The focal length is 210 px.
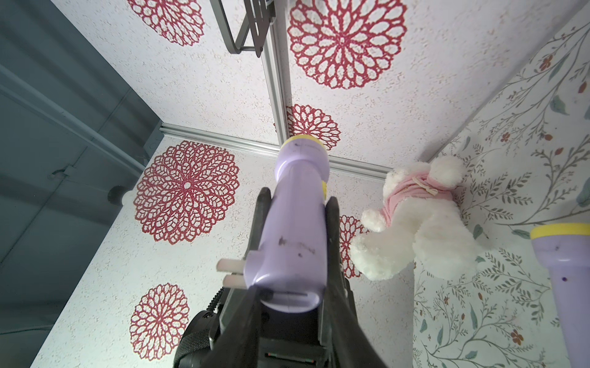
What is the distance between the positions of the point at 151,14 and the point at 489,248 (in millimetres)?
734

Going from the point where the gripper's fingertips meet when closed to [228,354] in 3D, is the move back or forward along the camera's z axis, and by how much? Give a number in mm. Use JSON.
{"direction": "back", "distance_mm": 36}

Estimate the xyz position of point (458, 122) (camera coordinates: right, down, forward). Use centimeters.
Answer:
(36.9, -12.0, 45.6)

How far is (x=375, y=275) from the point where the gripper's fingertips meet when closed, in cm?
29.9

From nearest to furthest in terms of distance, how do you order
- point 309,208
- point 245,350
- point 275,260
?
point 245,350 < point 275,260 < point 309,208

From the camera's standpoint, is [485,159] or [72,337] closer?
[485,159]

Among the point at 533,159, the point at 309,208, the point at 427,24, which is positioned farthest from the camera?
the point at 427,24

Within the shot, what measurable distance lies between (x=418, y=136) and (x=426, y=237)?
1.049 ft

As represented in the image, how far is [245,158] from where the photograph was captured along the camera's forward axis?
2.528ft

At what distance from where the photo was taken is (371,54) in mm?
386

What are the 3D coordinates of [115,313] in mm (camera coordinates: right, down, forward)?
(-510, 358, 592)

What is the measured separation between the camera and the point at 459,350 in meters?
0.322

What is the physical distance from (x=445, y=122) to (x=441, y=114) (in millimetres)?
26

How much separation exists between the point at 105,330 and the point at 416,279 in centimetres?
84.1

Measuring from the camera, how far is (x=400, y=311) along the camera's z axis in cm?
54.6

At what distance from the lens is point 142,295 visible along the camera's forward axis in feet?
1.991

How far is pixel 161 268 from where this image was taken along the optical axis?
0.633 m

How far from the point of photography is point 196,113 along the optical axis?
0.705 meters

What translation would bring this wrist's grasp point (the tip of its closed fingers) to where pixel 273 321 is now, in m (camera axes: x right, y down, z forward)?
(-0.011, 0.025, 0.023)

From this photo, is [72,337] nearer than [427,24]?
No

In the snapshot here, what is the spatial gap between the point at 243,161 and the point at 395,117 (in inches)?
20.25

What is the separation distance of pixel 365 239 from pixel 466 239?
0.446ft

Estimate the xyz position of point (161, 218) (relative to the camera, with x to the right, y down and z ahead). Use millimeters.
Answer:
(-444, 122, 698)

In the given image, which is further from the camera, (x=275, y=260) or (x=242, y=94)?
(x=242, y=94)

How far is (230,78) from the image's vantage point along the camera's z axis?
524 mm

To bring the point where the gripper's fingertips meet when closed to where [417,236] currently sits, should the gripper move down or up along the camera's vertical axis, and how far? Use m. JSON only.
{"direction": "down", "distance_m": 0.026}

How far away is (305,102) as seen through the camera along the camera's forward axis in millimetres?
528
